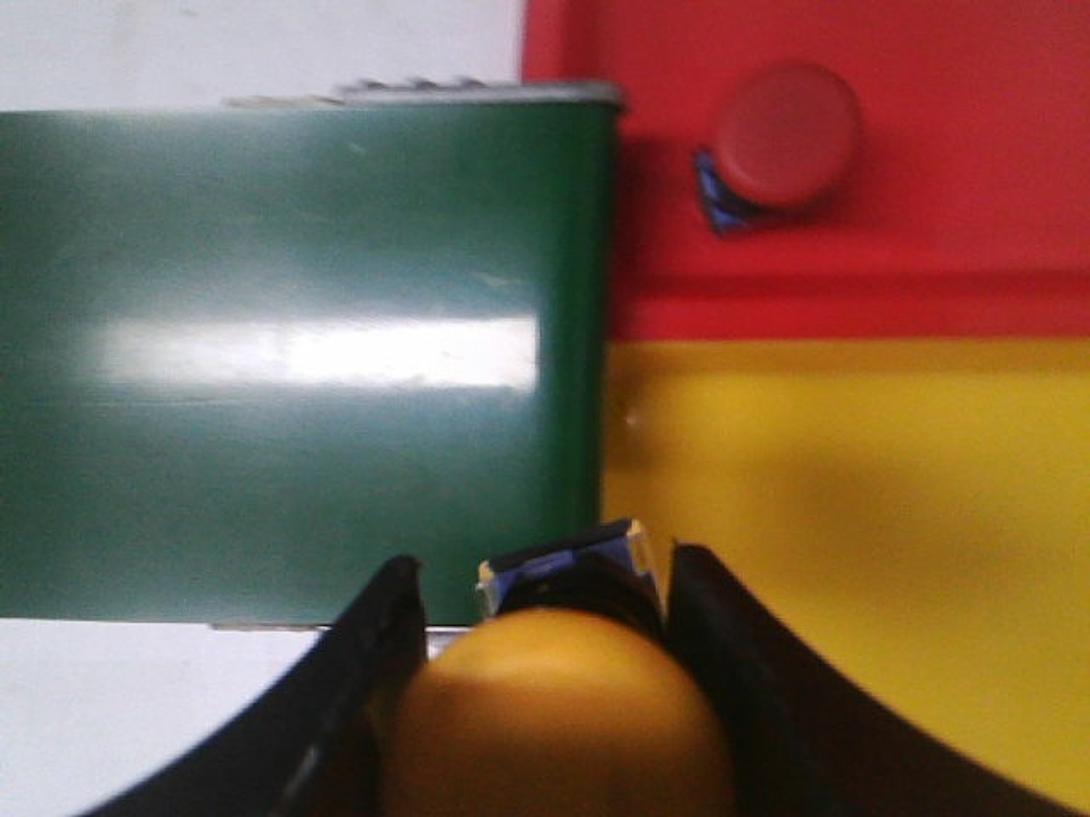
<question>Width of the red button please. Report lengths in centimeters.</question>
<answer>3.5 centimeters</answer>
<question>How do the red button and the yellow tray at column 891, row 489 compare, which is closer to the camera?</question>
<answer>the red button</answer>
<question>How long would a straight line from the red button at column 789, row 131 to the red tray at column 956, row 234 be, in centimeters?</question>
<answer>10.3 centimeters</answer>
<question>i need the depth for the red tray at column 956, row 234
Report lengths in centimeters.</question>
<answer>28.5 centimeters</answer>
